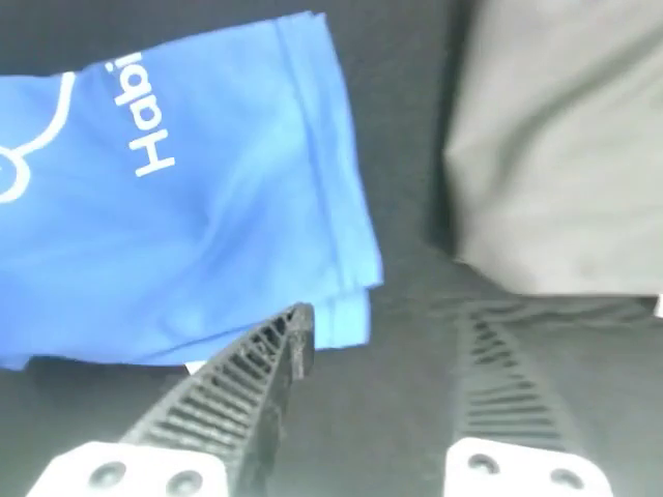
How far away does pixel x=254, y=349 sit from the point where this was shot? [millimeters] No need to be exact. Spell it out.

One hundred eight millimetres

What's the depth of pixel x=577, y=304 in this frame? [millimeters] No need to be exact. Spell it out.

Two hundred thirty millimetres

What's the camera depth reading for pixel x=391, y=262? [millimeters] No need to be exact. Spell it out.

Two hundred forty-two millimetres

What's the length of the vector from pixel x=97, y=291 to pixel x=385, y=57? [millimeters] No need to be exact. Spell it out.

One hundred ninety-four millimetres

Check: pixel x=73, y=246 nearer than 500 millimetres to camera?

Yes

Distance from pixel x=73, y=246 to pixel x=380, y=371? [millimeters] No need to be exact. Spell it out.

One hundred sixty-seven millimetres

